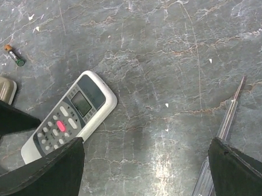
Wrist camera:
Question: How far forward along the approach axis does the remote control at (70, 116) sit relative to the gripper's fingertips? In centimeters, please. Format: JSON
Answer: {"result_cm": 8.9}

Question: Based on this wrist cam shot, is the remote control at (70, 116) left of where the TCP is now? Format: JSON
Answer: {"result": true}

